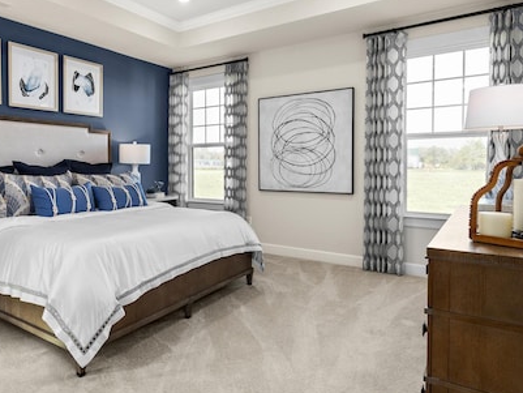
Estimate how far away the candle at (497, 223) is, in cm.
142.1
